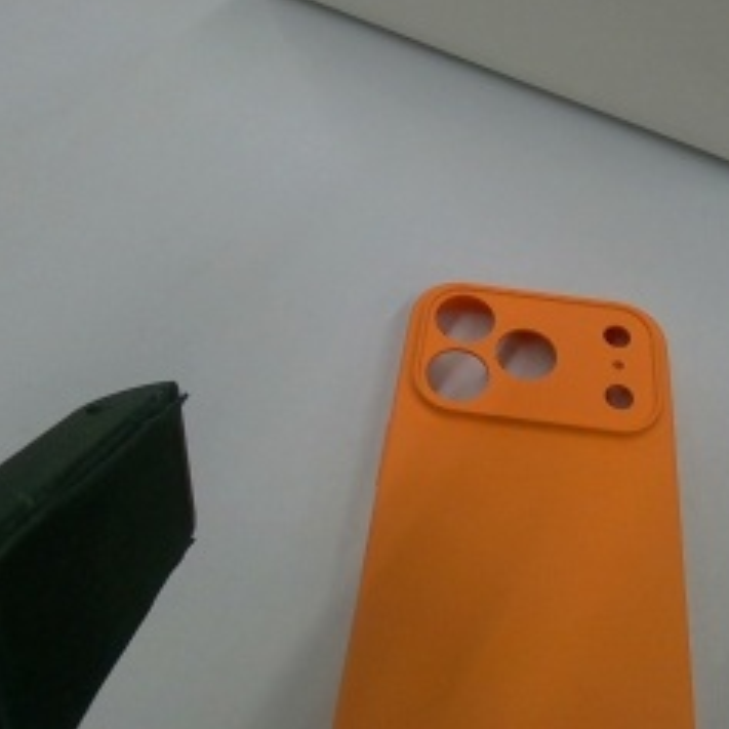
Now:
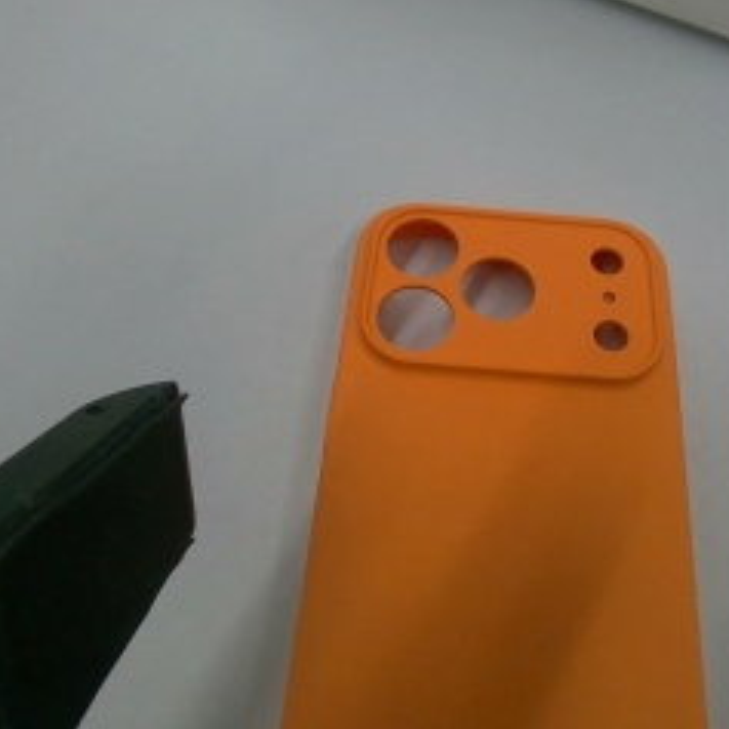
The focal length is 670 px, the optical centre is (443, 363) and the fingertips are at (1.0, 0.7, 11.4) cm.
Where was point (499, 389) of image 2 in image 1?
[525, 435]
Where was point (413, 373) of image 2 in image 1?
[455, 419]
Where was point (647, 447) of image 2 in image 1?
[647, 489]
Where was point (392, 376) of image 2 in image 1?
[437, 421]
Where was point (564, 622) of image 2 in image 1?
[571, 632]
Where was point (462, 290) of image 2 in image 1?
[496, 354]
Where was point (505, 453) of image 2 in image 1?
[528, 488]
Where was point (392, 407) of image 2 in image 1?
[436, 446]
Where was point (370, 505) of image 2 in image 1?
[415, 527]
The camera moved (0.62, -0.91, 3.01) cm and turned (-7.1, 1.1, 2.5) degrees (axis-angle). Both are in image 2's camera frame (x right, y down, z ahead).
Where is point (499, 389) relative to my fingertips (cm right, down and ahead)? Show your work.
In image 1: (525, 435)
Lens distortion: small
Without the rotation = (525, 435) rotated by (7.1, -1.1, -2.5) degrees = (513, 348)
Disparity in y = 348 − 389 = -41 px
Pixels from centre = 348 − 363 = -15 px
Depth = (focal length × move down − pixels from centre × move ahead) / disparity = (670 × (-0.91) − (-15) × 3.01) / (-41) = (-609.7 − (-45.15)) / (-41) = -564.55 / (-41) = 13.8 cm
Right of the camera = (x − centre x) × depth / focal length = (499 − 443) × 13.8 / 670 = 1.2 cm
Down from the camera = (y − centre y) × depth / focal length = (389 − 363) × 13.8 / 670 = 0.5 cm
Offset = (right, down, depth) − fingertips = (1.2, 0.5, 13.8) − (1.0, 0.7, 11.4) = (0.2, -0.2, 2.4) cm
Between the fingers? no
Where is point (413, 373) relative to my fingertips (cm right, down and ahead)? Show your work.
In image 1: (455, 419)
Lens distortion: small
Without the rotation = (455, 419) rotated by (7.1, -1.1, -2.5) degrees = (443, 336)
Disparity in y = 336 − 373 = -37 px
Pixels from centre = 336 − 363 = -27 px
Depth = (focal length × move down − pixels from centre × move ahead) / disparity = (670 × (-0.91) − (-27) × 3.01) / (-37) = (-609.7 − (-81.27)) / (-37) = -528.43 / (-37) = 14.3 cm
Right of the camera = (x − centre x) × depth / focal length = (413 − 443) × 14.3 / 670 = -0.6 cm
Down from the camera = (y − centre y) × depth / focal length = (373 − 363) × 14.3 / 670 = 0.2 cm
Offset = (right, down, depth) − fingertips = (-0.6, 0.2, 14.3) − (1.0, 0.7, 11.4) = (-1.6, -0.5, 2.9) cm
Between the fingers? no
